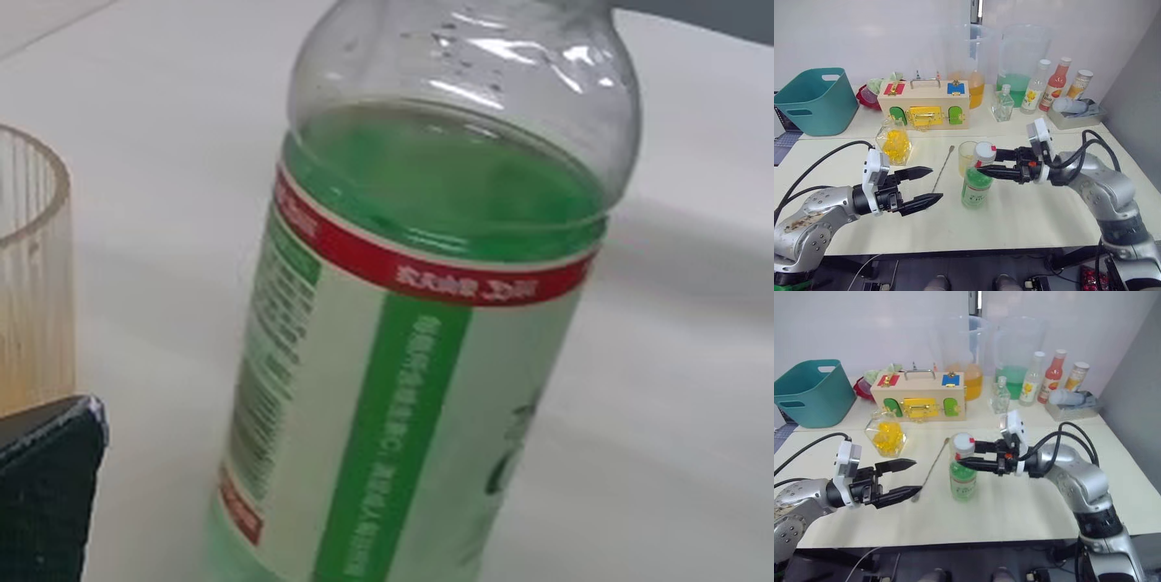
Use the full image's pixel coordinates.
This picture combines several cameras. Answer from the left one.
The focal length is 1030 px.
Question: Of the point at <351, 277> and the point at <634, 466>, which has the smaller depth?
A: the point at <634, 466>
B: the point at <351, 277>
Answer: B

Question: Depth to the point at <499, 312>, please.
A: 3.9 centimeters
B: 18.0 centimeters
C: 8.3 centimeters
Answer: B

Question: Say the depth of the point at <450, 495>.
A: 20.0 centimeters
B: 11.4 centimeters
Answer: A

Question: What's the depth to the point at <499, 370>?
A: 26.8 centimeters
B: 13.1 centimeters
C: 18.7 centimeters
D: 9.2 centimeters
Answer: C

